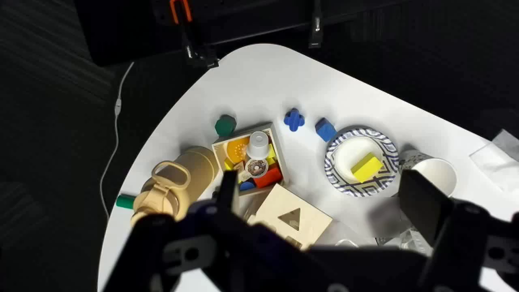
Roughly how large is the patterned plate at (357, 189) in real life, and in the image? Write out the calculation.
True span ≈ 15.1 cm
Opposite edges: (324, 162), (398, 162)
Span in pixels = 398 − 324 = 74 px
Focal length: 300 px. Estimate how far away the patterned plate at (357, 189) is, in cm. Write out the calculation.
Distance from the camera = focal length × true span ÷ span in pixels = 300 × 15.1 ÷ 74 = 61.2 cm
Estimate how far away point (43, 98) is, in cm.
148.1
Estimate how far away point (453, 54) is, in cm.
122.0
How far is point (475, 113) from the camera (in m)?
1.265
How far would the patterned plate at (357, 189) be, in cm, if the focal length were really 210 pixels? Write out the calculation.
Distance from the camera = focal length × true span ÷ span in pixels = 210 × 15.1 ÷ 74 = 42.9 cm
